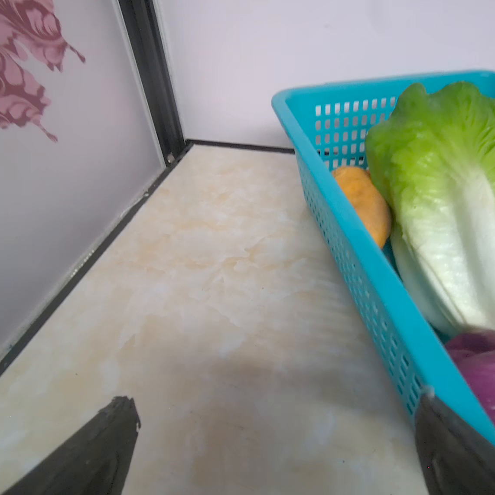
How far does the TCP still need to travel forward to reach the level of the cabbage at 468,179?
approx. 12.4 centimeters
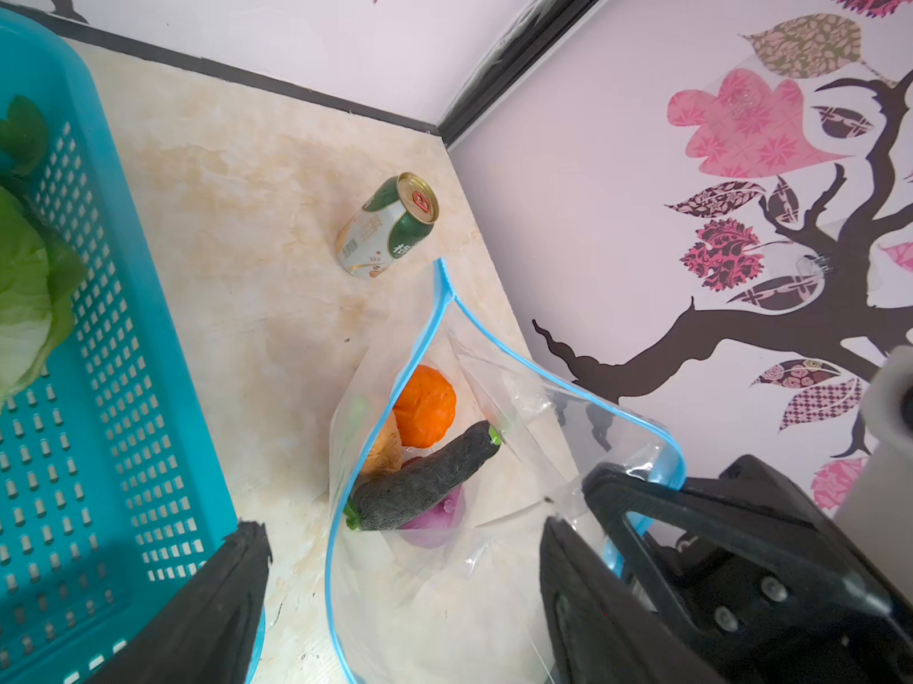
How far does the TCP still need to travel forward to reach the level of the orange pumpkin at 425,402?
approx. 23.3 centimeters
